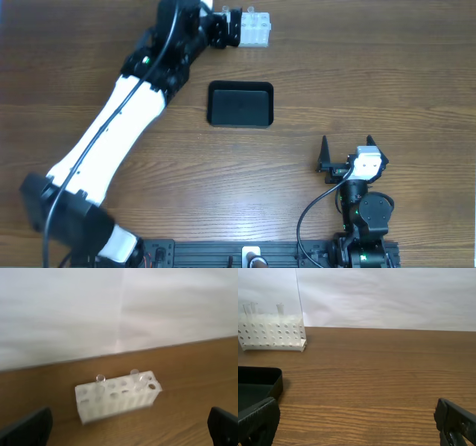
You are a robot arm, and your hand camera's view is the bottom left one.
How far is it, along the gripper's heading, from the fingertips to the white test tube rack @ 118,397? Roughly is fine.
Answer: Around 8 inches.
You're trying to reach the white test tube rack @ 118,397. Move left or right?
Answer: Left.
